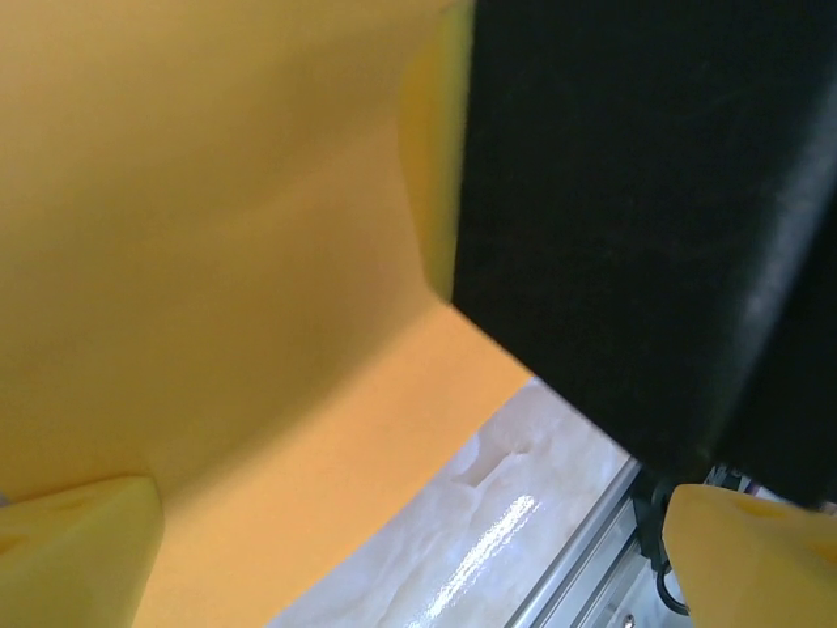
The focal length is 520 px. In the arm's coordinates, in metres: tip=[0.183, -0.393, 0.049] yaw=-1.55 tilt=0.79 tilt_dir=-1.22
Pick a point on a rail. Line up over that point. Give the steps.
Rail: pixel (576, 564)
Going straight down, the gripper lands at: (313, 444)
Offset right in the picture ≈ 0.122 m
Offset up in the picture ≈ -0.095 m
Picture right, in the arm's axes = (cos(yaw), sin(yaw)) = (cos(-1.55), sin(-1.55)) = (0.021, -1.000)
Picture up, in the arm's axes = (-sin(yaw), cos(yaw)) = (1.000, 0.021)
Move = offset right * picture right + offset up * picture up = 0.122 * (0.021, -1.000) + (-0.095) * (1.000, 0.021) = (-0.092, -0.124) m
Target = tip + move = (0.183, -0.393) + (-0.092, -0.124) = (0.091, -0.517) m
Distance to move = sqrt((-0.092)^2 + (-0.124)^2) = 0.154 m
Lined up already (within 0.02 m)? 0.154 >= 0.02, so no
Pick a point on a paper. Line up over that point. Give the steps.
Paper: pixel (198, 262)
Going straight down, the gripper lands at: (313, 444)
Offset right in the picture ≈ -0.023 m
Offset up in the picture ≈ 0.043 m
Picture right, in the arm's axes = (cos(yaw), sin(yaw)) = (cos(-1.55), sin(-1.55)) = (0.021, -1.000)
Picture up, in the arm's axes = (-sin(yaw), cos(yaw)) = (1.000, 0.021)
Move = offset right * picture right + offset up * picture up = -0.023 * (0.021, -1.000) + 0.043 * (1.000, 0.021) = (0.043, 0.024) m
Target = tip + move = (0.183, -0.393) + (0.043, 0.024) = (0.226, -0.369) m
Distance to move = sqrt(0.043^2 + 0.024^2) = 0.049 m
Lined up already (within 0.02 m)? 0.049 >= 0.02, so no
